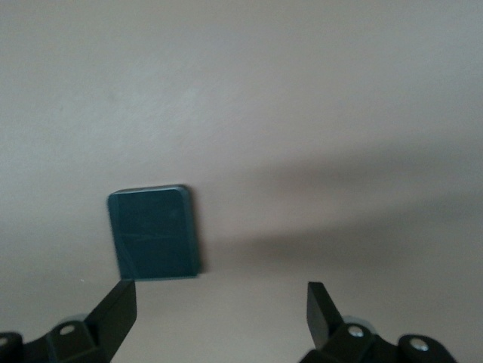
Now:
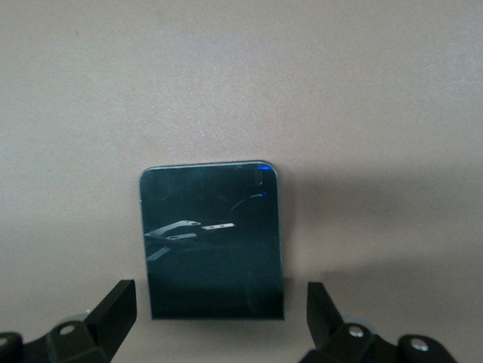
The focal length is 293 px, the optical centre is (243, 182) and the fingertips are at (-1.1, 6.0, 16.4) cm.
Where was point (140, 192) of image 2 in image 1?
[108, 209]
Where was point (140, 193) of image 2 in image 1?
[108, 210]
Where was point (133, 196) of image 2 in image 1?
[103, 210]
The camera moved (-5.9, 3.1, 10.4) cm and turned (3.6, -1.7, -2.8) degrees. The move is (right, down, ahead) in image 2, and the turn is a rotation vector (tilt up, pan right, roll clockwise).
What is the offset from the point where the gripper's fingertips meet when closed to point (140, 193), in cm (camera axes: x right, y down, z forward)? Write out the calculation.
In image 1: (108, 210)
Lens distortion: small
Corrected for the turn = (108, 210) rotated by (-3.6, 1.7, 2.8) degrees = (116, 222)
Disparity in y = 222 - 193 = 29 px
Pixels from centre = 222 - 182 = 40 px
Depth = (focal length * move down - pixels from centre * move ahead) / disparity = (293 * 3.1 - 40 * 10.4) / 29 = (908.3 - 416) / 29 = 492.3 / 29 = 17.0 cm
Right of the camera = (x - centre x) * depth / focal length = (140 - 243) * 17.0 / 293 = -6.0 cm
Down from the camera = (y - centre y) * depth / focal length = (193 - 182) * 17.0 / 293 = 0.6 cm
From the fingertips = (right, down, depth) - fingertips = (-6.0, 0.6, 17.0) - (-1.1, 6.0, 16.4) = (-4.9, -5.4, 0.6) cm
Between the fingers? no
